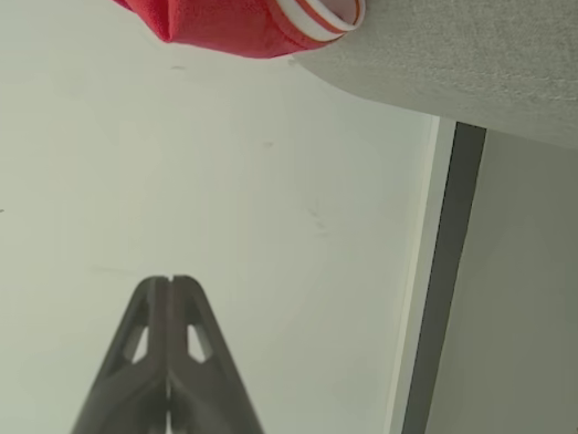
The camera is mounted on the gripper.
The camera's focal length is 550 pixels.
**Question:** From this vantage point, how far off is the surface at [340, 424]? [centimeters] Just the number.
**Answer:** 82

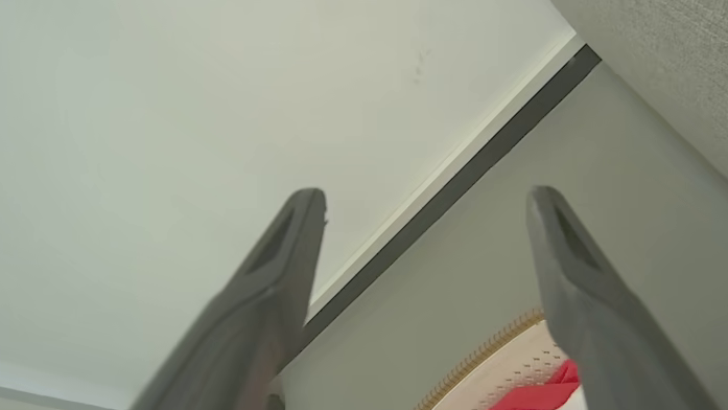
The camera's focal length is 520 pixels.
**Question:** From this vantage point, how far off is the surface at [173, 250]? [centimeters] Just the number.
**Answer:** 85

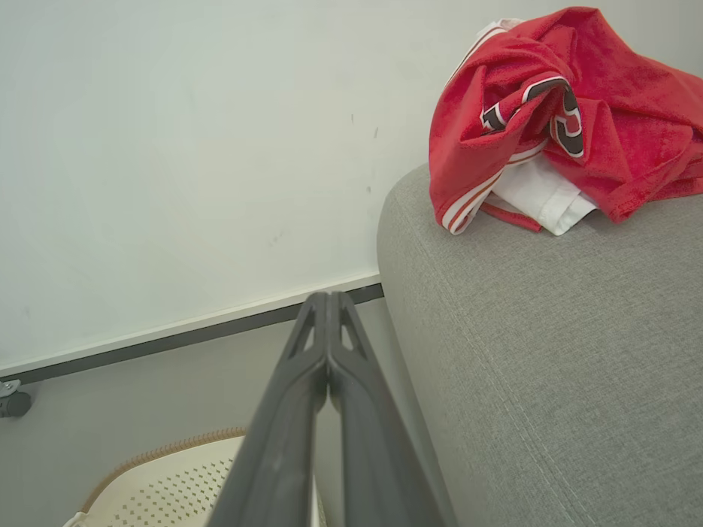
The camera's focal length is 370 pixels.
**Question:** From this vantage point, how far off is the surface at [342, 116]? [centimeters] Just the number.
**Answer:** 60

